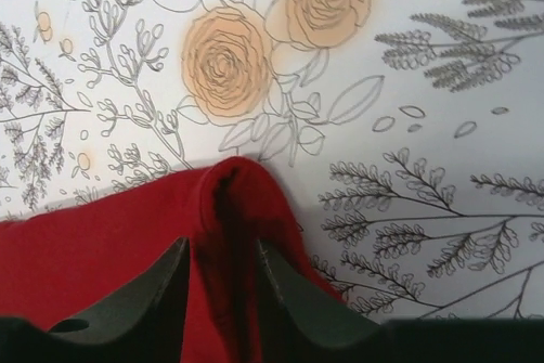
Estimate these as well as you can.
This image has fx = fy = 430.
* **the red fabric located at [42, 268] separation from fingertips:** 0.140 meters.
